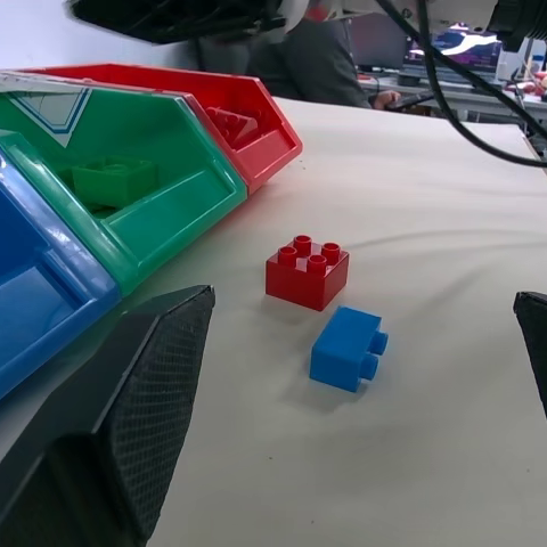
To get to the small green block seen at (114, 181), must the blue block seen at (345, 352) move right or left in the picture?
Left
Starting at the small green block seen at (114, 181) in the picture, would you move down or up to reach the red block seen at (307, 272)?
Down
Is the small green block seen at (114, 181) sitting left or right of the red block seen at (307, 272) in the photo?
Left
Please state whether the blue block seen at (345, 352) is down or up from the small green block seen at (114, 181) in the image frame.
Down
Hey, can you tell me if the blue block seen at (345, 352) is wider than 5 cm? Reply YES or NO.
NO
